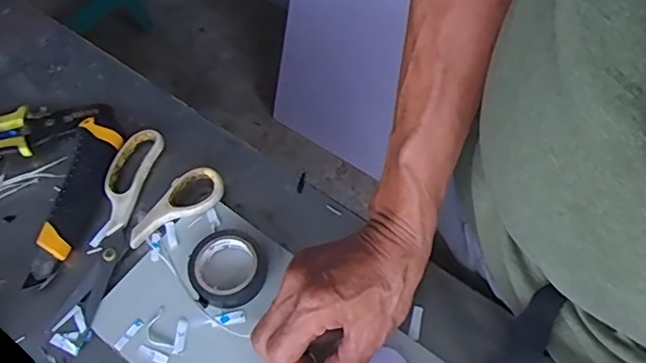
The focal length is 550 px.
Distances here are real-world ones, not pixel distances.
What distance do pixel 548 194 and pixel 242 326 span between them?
25.2 centimetres

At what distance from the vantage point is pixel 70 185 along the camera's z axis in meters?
0.471

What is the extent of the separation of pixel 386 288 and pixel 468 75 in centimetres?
14.7

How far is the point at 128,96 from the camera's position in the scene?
54.1cm

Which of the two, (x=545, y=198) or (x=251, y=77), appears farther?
(x=251, y=77)

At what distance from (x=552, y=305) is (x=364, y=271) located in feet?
0.368

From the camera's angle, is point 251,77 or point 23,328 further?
point 251,77

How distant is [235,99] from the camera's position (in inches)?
58.56

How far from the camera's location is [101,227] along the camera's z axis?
0.470m

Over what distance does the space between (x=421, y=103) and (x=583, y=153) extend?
0.132 metres

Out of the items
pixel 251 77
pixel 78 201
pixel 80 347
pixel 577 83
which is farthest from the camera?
pixel 251 77

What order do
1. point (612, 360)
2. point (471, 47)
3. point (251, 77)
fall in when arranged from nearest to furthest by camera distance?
1. point (612, 360)
2. point (471, 47)
3. point (251, 77)

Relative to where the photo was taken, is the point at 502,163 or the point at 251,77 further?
the point at 251,77

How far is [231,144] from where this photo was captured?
51.0cm

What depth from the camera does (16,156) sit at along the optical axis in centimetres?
49.6

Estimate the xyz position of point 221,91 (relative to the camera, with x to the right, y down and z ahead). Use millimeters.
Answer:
(-275, -246, 1494)

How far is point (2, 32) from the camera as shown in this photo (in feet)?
1.945

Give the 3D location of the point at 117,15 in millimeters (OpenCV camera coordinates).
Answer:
(-552, -447, 1476)

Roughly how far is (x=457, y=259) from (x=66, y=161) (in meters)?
0.350

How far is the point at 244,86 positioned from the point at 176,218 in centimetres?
108.9

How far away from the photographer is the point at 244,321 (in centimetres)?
41.9

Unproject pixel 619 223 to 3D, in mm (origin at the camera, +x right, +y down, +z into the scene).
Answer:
(124, 18, 230)

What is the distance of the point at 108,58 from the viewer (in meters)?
0.567
